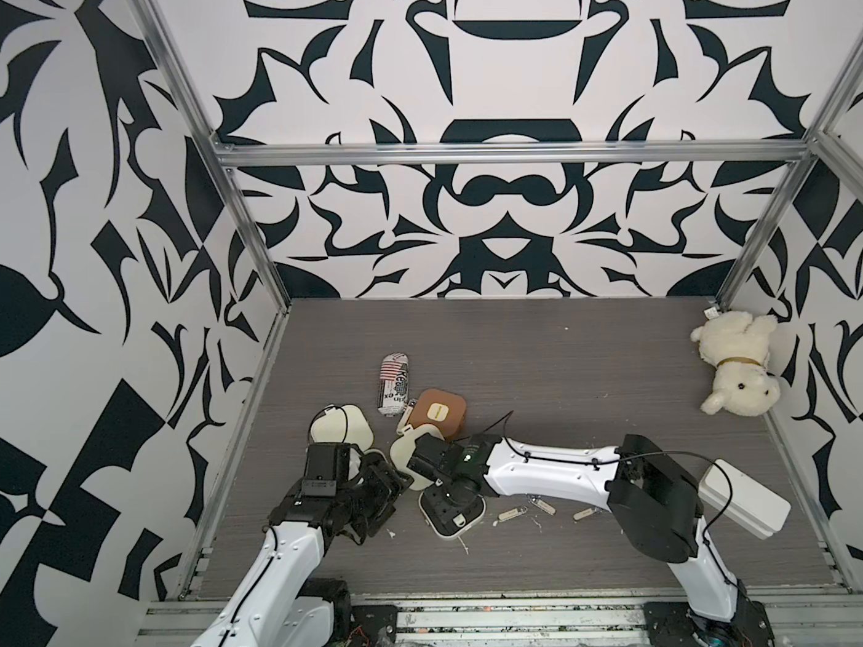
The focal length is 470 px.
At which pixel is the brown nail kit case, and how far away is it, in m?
(446, 409), 0.998 m
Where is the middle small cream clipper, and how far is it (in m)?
(542, 505), 0.880 m
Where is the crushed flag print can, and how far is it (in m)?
(393, 384), 1.017 m
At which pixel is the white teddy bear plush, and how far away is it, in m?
(736, 345), 1.030 m
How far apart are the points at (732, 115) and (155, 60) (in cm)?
105.1
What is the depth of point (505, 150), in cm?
94.9
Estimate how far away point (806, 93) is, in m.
0.880
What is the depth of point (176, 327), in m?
0.857
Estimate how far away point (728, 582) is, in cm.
63.5
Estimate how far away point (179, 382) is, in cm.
86.9
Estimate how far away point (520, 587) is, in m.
0.801
